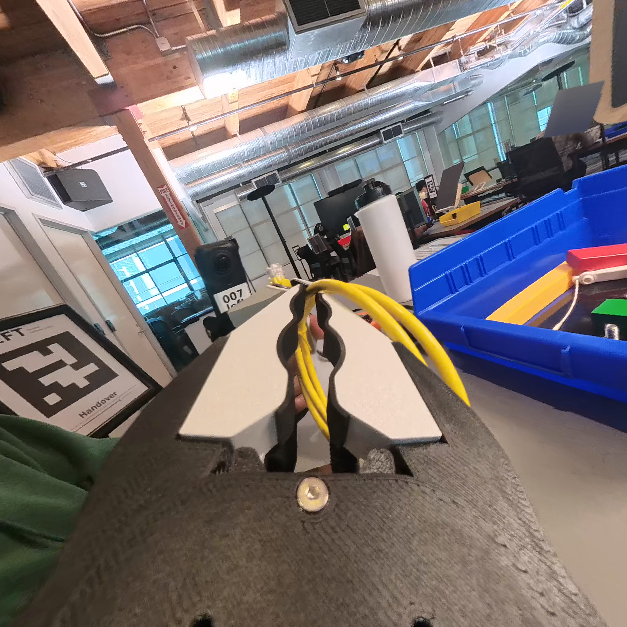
the spot at pixel (300, 614) camera range ... 3.8 cm.
range to the spot at pixel (184, 200) ... 419.1 cm.
distance camera to the spot at pixel (560, 214) ... 33.2 cm.
nearer the camera, the spot at pixel (321, 23) or the spot at pixel (310, 446) ... The spot at pixel (310, 446).
the spot at pixel (397, 442) camera depth ... 6.4 cm.
range the spot at pixel (300, 614) to the spot at pixel (393, 32) ... 395.3 cm.
the spot at pixel (393, 32) depth ... 264.1 cm.
the spot at pixel (560, 214) distance from the spot at pixel (184, 200) ... 483.0 cm.
